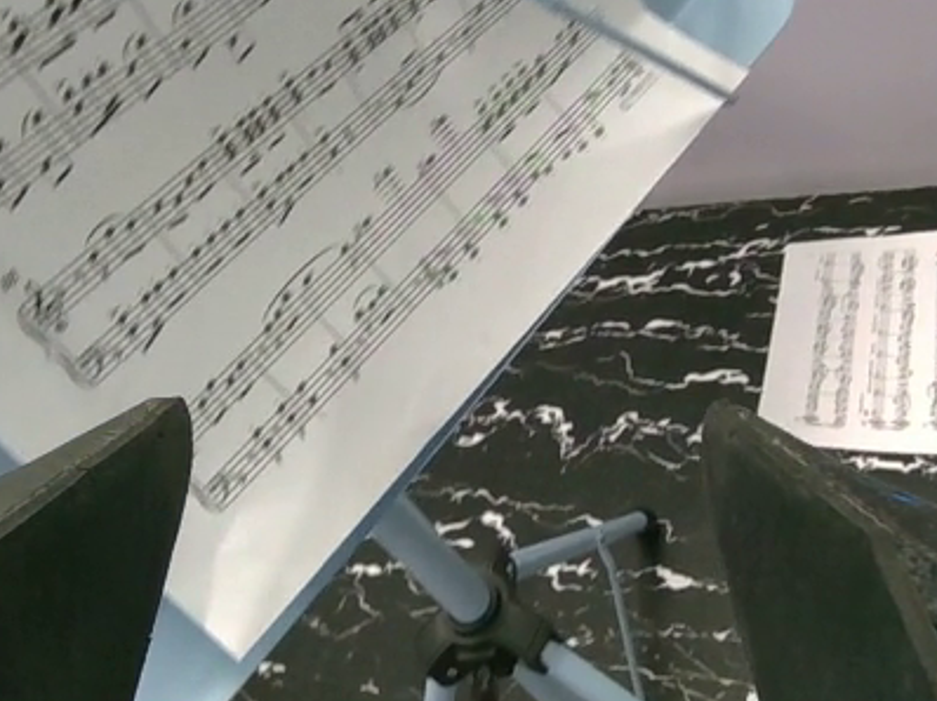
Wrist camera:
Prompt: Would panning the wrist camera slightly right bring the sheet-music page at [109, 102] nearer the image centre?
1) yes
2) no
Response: 2) no

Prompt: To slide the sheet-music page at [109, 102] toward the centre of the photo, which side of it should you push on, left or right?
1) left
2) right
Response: 1) left

